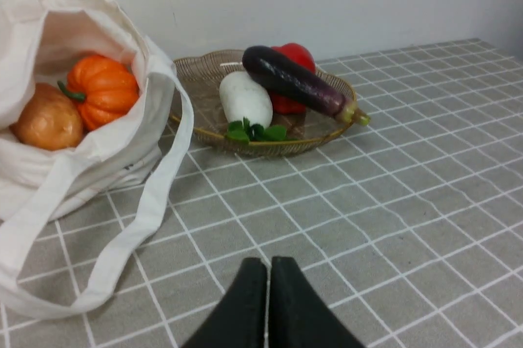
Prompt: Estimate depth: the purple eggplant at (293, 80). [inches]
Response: Around 19.5 inches.

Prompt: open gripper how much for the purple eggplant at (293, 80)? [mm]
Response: Around 37 millimeters.

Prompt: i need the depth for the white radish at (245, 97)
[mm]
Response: Around 488 millimeters.

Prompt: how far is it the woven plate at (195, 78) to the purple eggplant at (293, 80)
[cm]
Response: Around 15.7 centimeters.

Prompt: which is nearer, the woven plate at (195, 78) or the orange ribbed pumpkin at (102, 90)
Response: The orange ribbed pumpkin.

